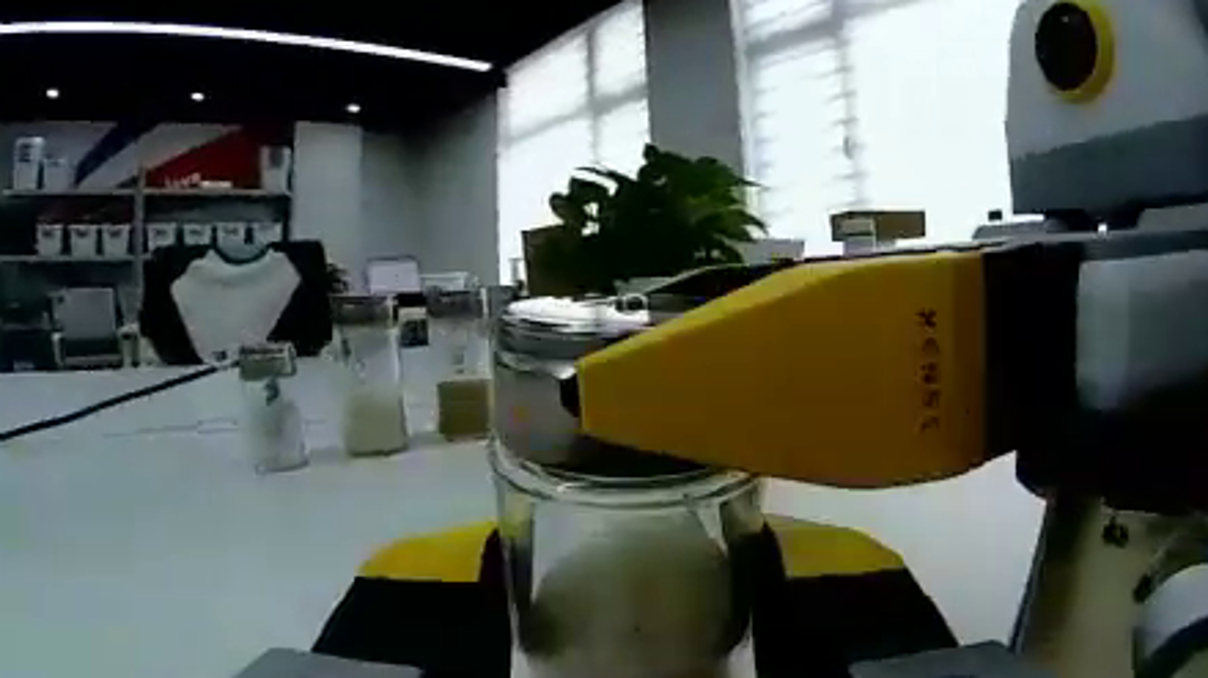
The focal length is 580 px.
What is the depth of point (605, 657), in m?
0.089
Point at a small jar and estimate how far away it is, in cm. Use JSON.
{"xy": [363, 322], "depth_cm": 38.7}
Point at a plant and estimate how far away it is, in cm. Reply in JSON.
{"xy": [676, 218], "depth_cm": 93.1}
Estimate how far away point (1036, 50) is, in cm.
11.4
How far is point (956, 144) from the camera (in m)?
2.059
